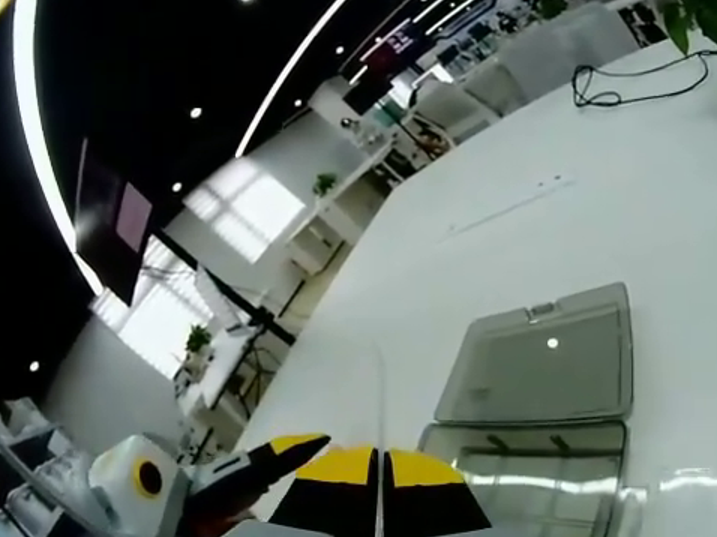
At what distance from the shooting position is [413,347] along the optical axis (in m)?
0.408

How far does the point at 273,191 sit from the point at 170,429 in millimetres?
4175

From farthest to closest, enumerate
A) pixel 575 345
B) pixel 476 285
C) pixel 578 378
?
pixel 476 285
pixel 575 345
pixel 578 378

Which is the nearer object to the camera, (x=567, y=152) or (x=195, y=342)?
(x=567, y=152)

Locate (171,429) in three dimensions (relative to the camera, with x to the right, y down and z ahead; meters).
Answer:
(-2.682, 2.143, 3.468)

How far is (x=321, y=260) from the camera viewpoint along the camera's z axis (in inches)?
191.58

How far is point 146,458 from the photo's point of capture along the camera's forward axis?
0.144 meters

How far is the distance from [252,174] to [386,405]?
557.8 centimetres

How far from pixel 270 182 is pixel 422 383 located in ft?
18.220

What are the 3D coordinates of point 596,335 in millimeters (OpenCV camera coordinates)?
(176, 45, 183)

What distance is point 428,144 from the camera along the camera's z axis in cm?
359.5

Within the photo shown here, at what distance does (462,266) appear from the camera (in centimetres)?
45.6

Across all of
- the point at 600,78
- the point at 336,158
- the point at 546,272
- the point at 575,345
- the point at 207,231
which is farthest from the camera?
the point at 336,158

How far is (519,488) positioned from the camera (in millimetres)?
165

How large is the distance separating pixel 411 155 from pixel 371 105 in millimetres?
944

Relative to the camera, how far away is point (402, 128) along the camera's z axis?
11.435 ft

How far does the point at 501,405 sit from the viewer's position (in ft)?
0.682

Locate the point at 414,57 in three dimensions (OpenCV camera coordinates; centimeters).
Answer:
(41.8, -175.4, 217.0)

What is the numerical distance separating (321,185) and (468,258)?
408.6cm

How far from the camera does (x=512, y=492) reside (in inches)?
6.57

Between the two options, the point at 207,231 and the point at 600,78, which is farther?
the point at 207,231

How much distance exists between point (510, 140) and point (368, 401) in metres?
0.686

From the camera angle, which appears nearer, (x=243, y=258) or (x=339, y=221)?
(x=339, y=221)
